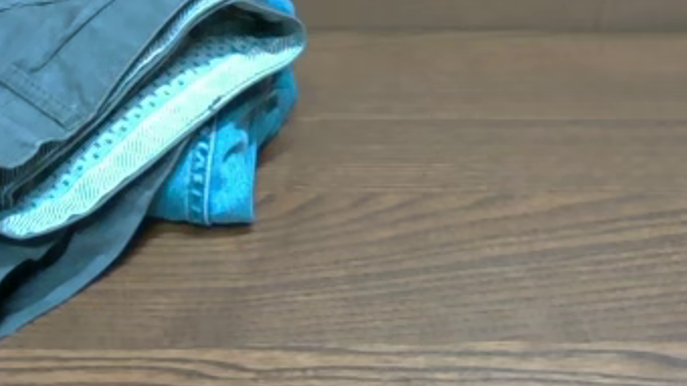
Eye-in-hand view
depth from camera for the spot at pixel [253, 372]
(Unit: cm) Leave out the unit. 29.5
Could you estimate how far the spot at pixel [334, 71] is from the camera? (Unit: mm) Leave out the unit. 543
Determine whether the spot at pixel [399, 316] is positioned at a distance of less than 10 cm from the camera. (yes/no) No
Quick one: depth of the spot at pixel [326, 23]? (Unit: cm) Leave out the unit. 60.9
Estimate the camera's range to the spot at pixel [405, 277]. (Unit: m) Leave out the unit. 0.346
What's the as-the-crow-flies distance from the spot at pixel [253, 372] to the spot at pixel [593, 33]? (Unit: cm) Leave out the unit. 47.5
